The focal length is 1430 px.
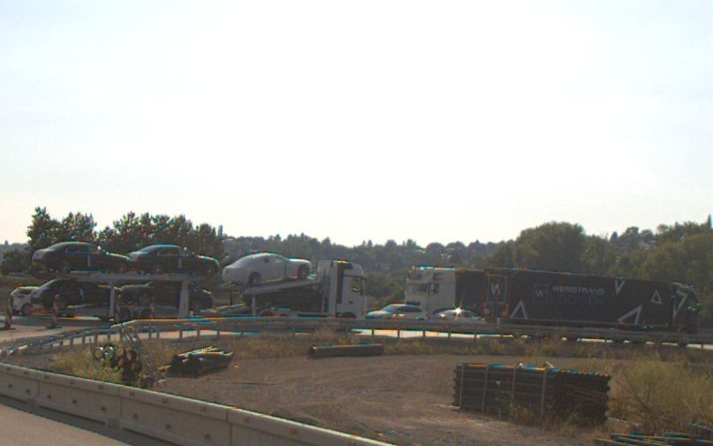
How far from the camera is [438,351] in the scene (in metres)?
74.9

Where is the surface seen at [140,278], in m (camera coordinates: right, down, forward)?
(-11.29, 2.76, 74.28)

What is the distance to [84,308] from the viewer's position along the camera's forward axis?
2856 inches

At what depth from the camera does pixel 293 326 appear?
70.3 m

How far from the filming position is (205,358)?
53.5m

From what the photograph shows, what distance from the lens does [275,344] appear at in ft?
218

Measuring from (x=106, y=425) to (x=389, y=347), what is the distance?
54880mm

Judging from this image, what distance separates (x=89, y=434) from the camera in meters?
16.5

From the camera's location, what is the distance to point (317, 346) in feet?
227

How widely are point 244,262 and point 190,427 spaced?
63.7 metres

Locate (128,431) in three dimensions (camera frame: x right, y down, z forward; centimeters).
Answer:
(-278, 242, 1718)

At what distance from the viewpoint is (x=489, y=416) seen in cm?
3039

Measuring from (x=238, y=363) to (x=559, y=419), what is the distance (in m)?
34.0

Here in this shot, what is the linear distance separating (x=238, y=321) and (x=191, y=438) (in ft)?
211

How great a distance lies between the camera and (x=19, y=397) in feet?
72.9

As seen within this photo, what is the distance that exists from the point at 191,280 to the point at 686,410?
4966 cm

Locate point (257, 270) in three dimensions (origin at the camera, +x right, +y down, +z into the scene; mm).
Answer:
(-5444, 2500, 78957)
